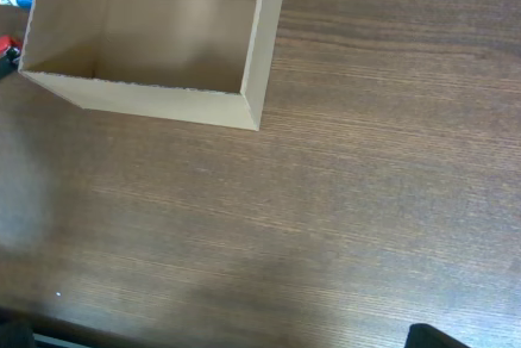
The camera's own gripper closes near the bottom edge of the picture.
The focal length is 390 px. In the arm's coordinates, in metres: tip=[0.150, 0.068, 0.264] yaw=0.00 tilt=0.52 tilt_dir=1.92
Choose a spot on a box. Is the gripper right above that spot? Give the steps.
Box: pixel (155, 50)
Going straight down, the gripper lands at: (279, 252)
Gap right in the picture ≈ -0.127 m
Gap up in the picture ≈ 0.206 m
Picture right, in the arm's axes = (cos(yaw), sin(yaw)) = (cos(0.00), sin(0.00)) = (1.000, 0.000)
Picture up, in the arm's axes = (-sin(yaw), cos(yaw)) = (0.000, 1.000)
Move = gap right * picture right + gap up * picture up = -0.127 * (1.000, 0.000) + 0.206 * (0.000, 1.000) = (-0.127, 0.206) m
New position = tip + move = (0.150, 0.068) + (-0.127, 0.206) = (0.023, 0.274) m
Distance to move = sqrt((-0.127)^2 + 0.206^2) = 0.242 m
Lined up (within 0.02 m)? 0.242 >= 0.02, so no
